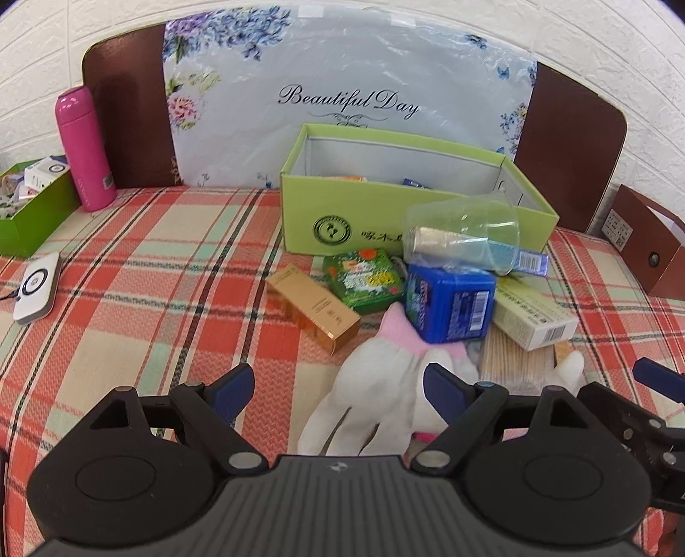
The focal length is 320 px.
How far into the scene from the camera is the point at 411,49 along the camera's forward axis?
28.8 cm

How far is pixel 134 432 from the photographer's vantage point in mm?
62

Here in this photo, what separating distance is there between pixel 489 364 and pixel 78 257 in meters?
0.44

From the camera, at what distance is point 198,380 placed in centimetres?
21.6

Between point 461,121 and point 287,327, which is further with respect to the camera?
point 461,121

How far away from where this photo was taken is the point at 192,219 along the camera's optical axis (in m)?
0.35

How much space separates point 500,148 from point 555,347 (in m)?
0.28

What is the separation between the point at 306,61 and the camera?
30.3cm

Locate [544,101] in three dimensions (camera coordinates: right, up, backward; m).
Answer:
(0.281, 0.257, -0.307)

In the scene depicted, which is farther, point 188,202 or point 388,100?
point 188,202

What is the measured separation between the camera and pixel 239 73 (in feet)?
1.01

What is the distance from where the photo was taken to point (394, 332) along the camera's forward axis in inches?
9.08

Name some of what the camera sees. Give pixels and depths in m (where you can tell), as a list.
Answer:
- smooth gold carton [317, 309]: 0.245 m
- clear plastic cup [467, 234]
- shiny green packet [364, 279]: 0.277 m
- hard blue tub [450, 304]: 0.218 m
- counter [171, 274]: 0.285 m
- pale flat carton [531, 317]: 0.210 m

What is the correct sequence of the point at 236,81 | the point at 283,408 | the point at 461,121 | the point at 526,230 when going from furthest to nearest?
the point at 461,121 → the point at 236,81 → the point at 526,230 → the point at 283,408

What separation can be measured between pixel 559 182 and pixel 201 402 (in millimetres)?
533

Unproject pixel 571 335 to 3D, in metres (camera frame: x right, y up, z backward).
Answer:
(0.197, -0.038, -0.214)

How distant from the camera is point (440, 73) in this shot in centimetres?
30.5

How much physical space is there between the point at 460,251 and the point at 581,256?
1.037 feet
